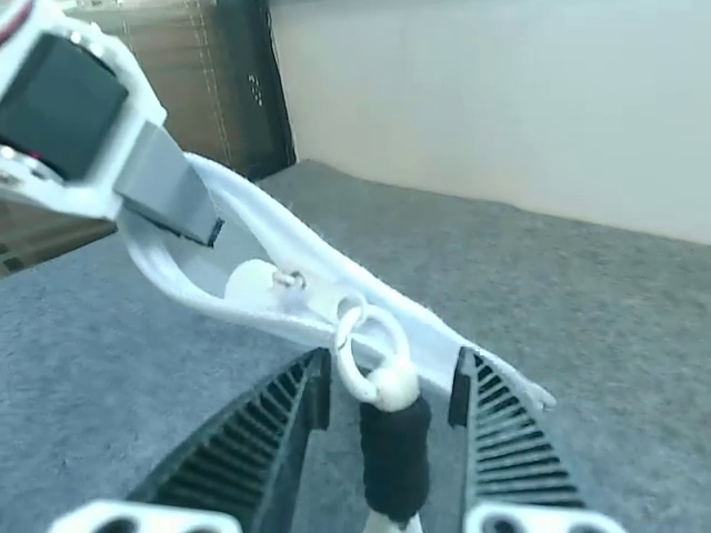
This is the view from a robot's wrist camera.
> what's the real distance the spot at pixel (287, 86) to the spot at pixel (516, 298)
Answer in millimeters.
I get 525 millimeters.
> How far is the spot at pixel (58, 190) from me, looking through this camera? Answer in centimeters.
Estimated at 14 centimeters.
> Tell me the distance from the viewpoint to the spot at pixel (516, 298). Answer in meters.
Estimated at 0.39 meters.
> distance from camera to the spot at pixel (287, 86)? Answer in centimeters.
75 centimeters.
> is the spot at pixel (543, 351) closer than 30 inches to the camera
yes
